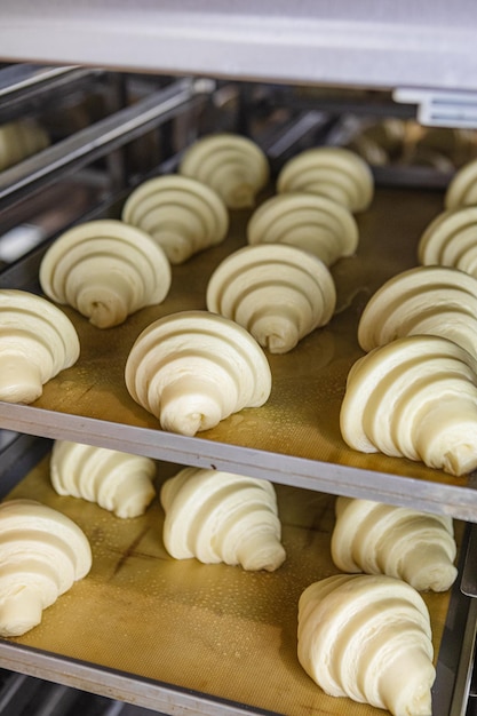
> Judging from the image, how far is the unbaked croissant at (x=196, y=371) from the surface at (x=0, y=538)?
7.1 inches.
> Looking from the camera, how much further away is the surface at (x=307, y=295) than the unbaked croissant at (x=196, y=371)?
5.0 inches.
> Give me the direct distance from the surface at (x=307, y=295) to the surface at (x=376, y=223).
10.1 inches.
> Depth of the surface at (x=0, y=538) from the viewer?
32.9 inches.
> Camera distance of the surface at (x=316, y=511)?
37.2 inches.
> What's the distance from my viewpoint to the surface at (x=376, y=223)?
44.8 inches.
